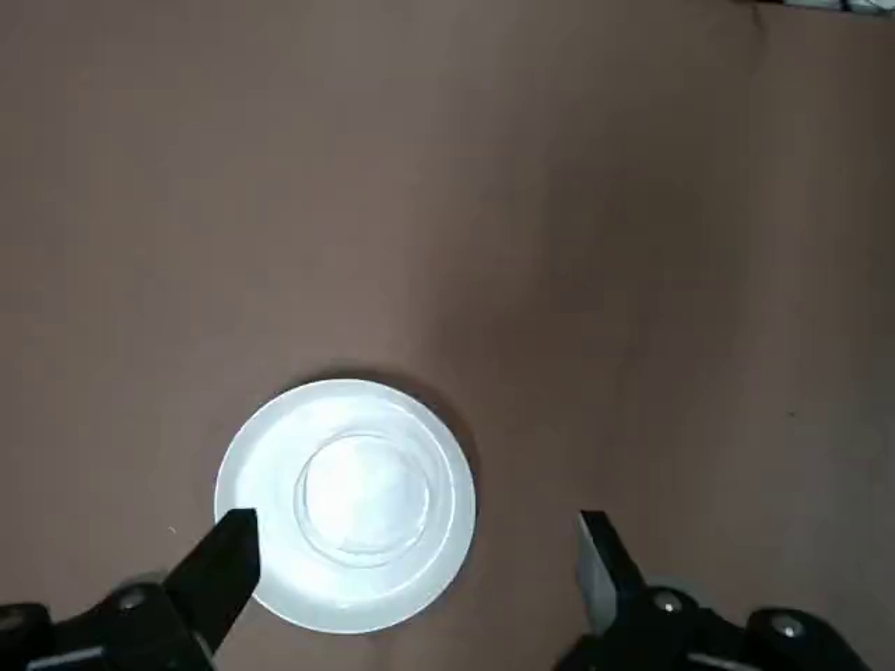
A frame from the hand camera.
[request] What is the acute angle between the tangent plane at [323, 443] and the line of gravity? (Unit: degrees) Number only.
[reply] 86
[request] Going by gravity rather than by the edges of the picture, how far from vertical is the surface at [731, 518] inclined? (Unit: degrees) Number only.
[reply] 90
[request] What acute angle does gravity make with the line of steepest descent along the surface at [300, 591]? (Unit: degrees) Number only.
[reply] 69
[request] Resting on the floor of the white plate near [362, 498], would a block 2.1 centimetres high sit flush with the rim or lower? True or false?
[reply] False.
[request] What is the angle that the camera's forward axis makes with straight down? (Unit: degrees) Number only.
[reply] 2
